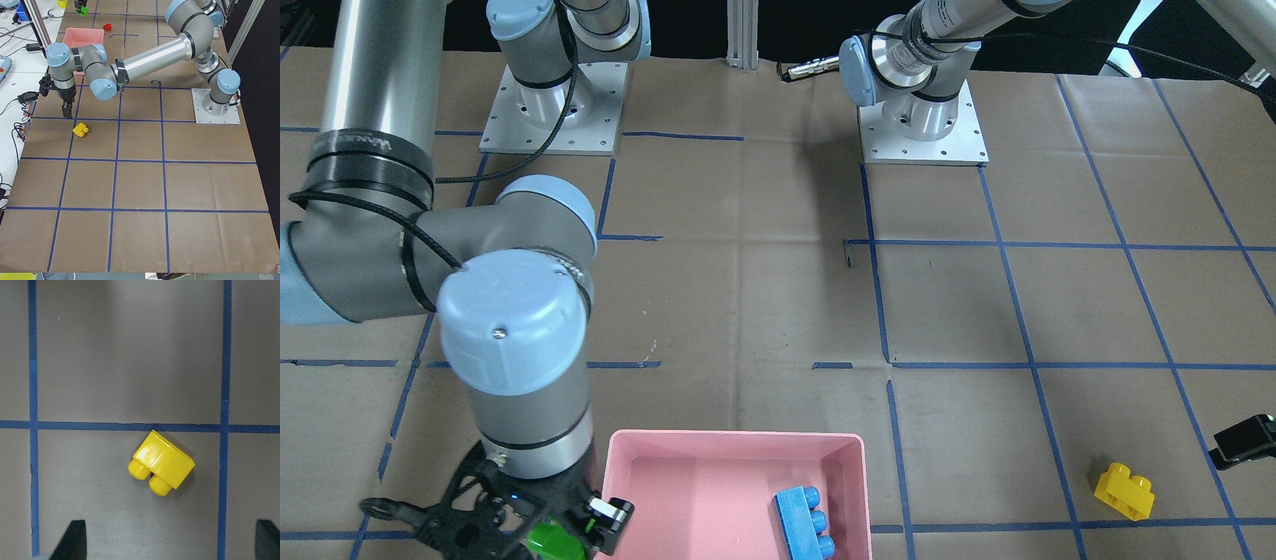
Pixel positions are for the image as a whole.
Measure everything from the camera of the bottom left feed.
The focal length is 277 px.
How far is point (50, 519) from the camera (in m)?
0.359
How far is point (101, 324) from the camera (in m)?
0.344
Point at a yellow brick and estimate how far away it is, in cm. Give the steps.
Location: (162, 464)
Opposite edges: (138, 448), (182, 482)
Apparent size = √((182 − 138)² + (482 − 448)²) = 56 px
Real size ≈ 6.3 cm
Distance from the camera = focal length × real size / apparent size = 277 × 6.3 / 56 = 31.2 cm
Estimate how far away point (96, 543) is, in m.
0.359
